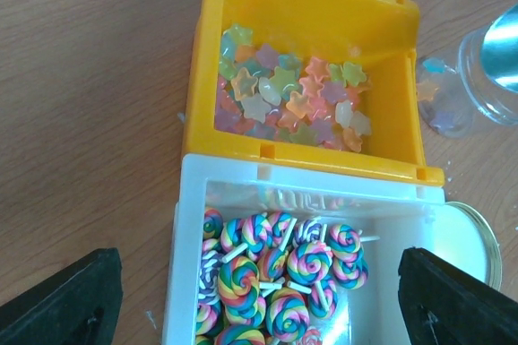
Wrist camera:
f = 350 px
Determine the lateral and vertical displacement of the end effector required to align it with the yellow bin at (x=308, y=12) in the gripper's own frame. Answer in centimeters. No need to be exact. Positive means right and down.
3, -5

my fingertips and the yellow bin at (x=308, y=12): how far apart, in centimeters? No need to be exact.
18

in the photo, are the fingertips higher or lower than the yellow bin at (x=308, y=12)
lower

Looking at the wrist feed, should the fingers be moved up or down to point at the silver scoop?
up

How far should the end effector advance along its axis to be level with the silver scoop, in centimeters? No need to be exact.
12

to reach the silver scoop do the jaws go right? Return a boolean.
true

